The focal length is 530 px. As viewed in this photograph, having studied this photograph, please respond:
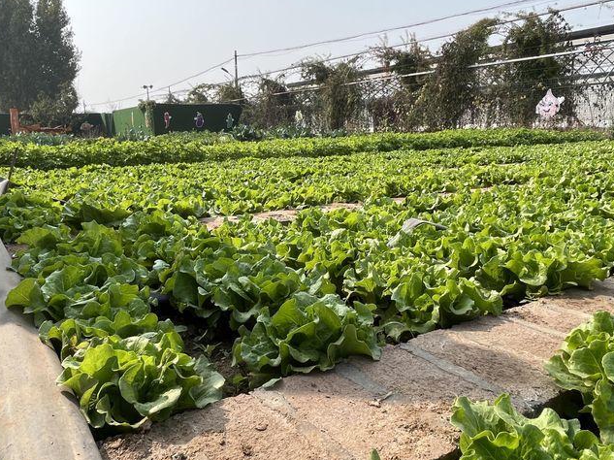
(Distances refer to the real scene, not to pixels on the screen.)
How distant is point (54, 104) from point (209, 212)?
37.8 m

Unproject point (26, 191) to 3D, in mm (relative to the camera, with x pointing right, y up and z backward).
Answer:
(-3402, 465, -6440)

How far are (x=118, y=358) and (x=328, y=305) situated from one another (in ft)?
2.69

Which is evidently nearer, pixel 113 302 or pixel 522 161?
pixel 113 302

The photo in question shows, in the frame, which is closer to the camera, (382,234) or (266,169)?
(382,234)

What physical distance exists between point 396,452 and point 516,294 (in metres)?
1.69

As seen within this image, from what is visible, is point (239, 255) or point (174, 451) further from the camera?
point (239, 255)

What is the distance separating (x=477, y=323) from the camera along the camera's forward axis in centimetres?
242

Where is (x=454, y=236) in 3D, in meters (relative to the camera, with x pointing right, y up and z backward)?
(0.95, -0.04, -3.38)

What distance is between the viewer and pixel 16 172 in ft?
30.8

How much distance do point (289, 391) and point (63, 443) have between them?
28.0 inches

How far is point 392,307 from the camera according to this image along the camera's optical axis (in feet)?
8.64

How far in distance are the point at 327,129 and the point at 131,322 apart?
79.2ft

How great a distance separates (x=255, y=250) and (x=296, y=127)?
22176mm

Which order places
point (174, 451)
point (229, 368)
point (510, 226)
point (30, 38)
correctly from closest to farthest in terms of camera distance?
point (174, 451)
point (229, 368)
point (510, 226)
point (30, 38)

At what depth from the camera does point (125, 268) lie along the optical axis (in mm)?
2934

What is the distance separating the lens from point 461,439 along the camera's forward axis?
1.40 m

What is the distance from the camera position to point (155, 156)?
1254cm

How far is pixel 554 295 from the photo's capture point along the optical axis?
2776mm

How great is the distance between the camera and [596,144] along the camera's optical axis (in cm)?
1247

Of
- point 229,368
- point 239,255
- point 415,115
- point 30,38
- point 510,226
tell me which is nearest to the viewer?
point 229,368

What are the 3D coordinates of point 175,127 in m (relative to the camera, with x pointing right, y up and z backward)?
(-6.96, 5.40, -27.90)

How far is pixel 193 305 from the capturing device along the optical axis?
260cm
